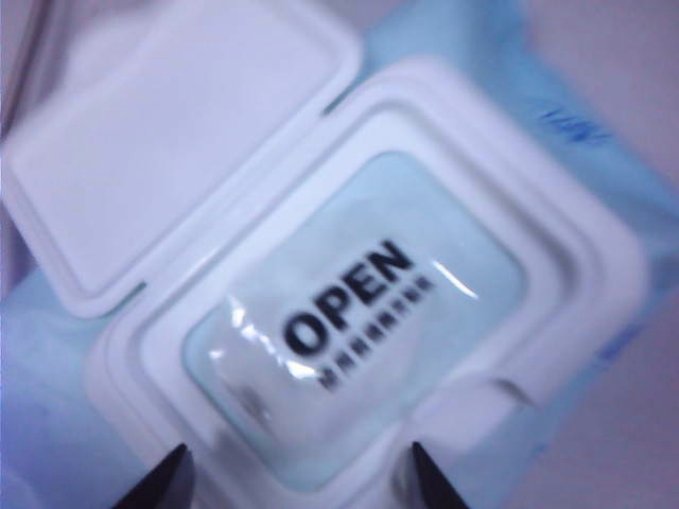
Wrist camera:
### Estimate the distance between the camera and the spot at [41, 139].
A: 140 mm
B: 95 mm
C: 65 mm
A

### What's the distance to the spot at [346, 472] from the camera position?
A: 64 mm
B: 111 mm
C: 37 mm
D: 22 mm
B

### From this vantage point, how far off is the spot at [350, 296]?
A: 111 mm
B: 59 mm
C: 388 mm
D: 208 mm
A

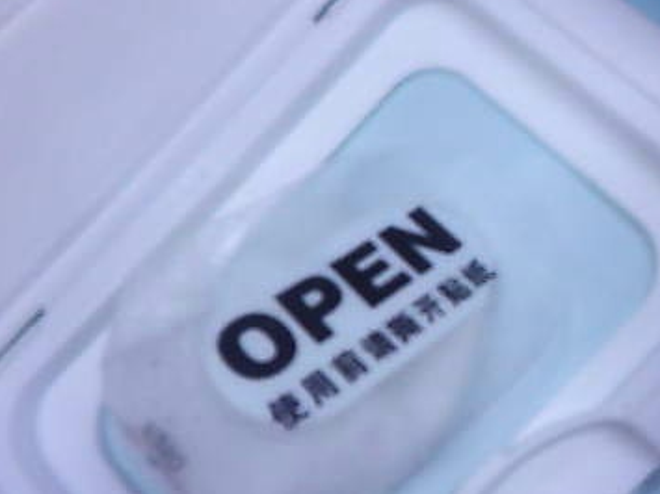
### Estimate the distance between the camera and the spot at [276, 318].
A: 237 mm
B: 114 mm
B

### What's the distance to the spot at [116, 277] from the camera position?
A: 134 mm
B: 52 mm
C: 83 mm
A

### From this vantage point, how far off is the spot at [350, 186]?
A: 131 mm
B: 62 mm
C: 275 mm
D: 579 mm
A

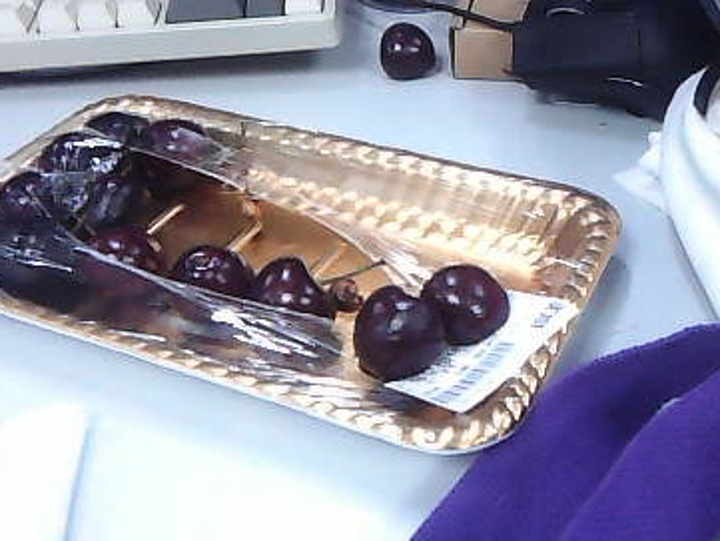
### Estimate the distance between the camera and the spot at [98, 82].
A: 465 mm
B: 878 mm
A

### What's the distance to the spot at [162, 290] from the camera position?
A: 162 mm
B: 296 mm
B

### From this vantage point, how far off is the spot at [601, 136]?
A: 1426 mm
B: 2739 mm
C: 386 mm
D: 742 mm
C

